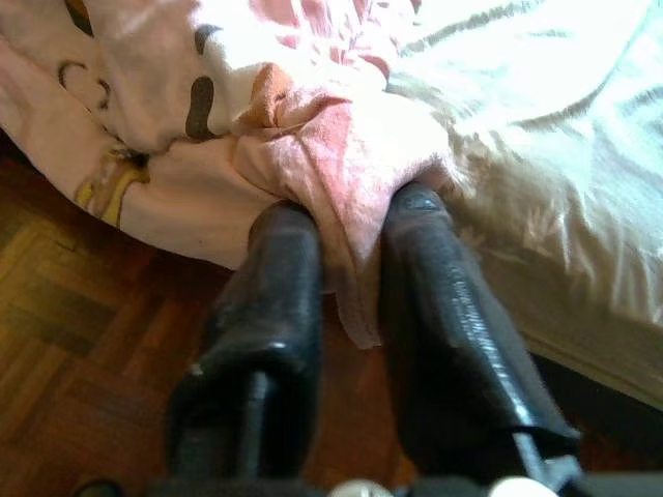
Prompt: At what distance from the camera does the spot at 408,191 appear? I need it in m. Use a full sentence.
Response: The spot at 408,191 is at a depth of 0.075 m.

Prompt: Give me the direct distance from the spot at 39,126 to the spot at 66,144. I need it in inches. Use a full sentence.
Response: Measured point to point, the spot at 39,126 and the spot at 66,144 are 1.4 in apart.

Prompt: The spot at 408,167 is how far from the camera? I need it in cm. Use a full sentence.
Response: The distance between the lens and the spot at 408,167 is 7.5 cm.

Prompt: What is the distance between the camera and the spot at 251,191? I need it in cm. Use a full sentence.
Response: From the lens, the spot at 251,191 is about 9.7 cm away.

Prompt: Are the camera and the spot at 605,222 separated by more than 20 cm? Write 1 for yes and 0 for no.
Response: 1

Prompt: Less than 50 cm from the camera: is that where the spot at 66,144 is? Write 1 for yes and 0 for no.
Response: 1

